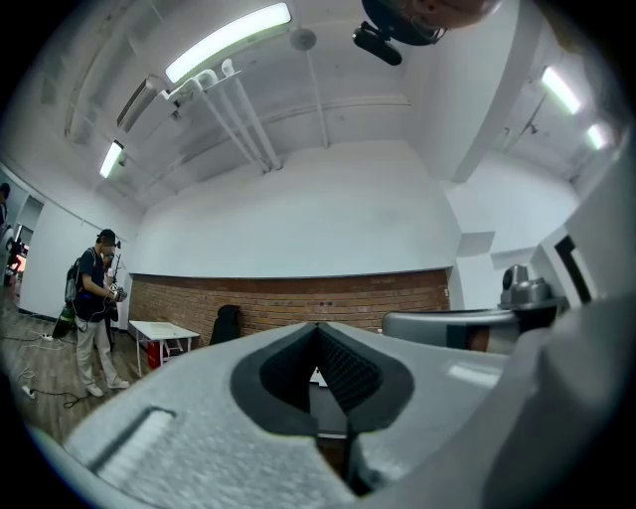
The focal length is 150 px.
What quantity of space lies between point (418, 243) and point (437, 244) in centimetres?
18.5

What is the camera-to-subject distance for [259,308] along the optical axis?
1.346 meters

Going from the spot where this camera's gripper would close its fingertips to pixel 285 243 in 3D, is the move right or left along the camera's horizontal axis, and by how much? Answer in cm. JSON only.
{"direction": "left", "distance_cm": 29.6}

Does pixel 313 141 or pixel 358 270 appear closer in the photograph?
pixel 358 270

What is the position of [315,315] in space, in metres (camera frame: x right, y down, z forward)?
(-0.011, 0.557, 1.237)

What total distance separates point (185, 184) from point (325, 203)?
2.696 metres

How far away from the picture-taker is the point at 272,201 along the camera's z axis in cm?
156.3

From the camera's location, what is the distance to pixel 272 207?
1536 mm

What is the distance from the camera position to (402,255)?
112.5cm

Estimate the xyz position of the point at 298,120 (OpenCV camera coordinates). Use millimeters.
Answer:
(-214, -1546, 1425)

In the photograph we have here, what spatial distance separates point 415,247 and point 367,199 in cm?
62.7

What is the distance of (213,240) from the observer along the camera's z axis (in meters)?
1.565

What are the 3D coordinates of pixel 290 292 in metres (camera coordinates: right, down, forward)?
(-0.242, 0.382, 1.345)

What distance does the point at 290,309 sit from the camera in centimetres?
129.3

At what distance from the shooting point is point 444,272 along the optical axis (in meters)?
1.121

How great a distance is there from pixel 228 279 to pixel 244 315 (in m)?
0.456

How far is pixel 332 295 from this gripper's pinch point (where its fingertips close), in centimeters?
121.0

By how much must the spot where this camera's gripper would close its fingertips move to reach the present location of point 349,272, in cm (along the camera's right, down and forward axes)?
(25.1, 11.7, 106.0)

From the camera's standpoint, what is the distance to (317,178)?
5.097ft

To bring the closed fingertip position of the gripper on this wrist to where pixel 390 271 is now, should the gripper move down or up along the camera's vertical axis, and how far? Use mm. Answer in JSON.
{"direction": "down", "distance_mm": 107}

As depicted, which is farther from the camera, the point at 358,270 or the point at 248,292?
the point at 248,292

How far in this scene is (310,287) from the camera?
132.6cm

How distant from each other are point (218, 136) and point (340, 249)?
2216 millimetres

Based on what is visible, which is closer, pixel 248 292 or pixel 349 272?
pixel 349 272

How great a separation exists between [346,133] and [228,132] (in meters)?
1.372

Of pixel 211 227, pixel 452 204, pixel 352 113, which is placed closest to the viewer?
pixel 452 204

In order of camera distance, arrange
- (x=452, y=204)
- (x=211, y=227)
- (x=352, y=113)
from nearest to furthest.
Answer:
(x=452, y=204)
(x=352, y=113)
(x=211, y=227)
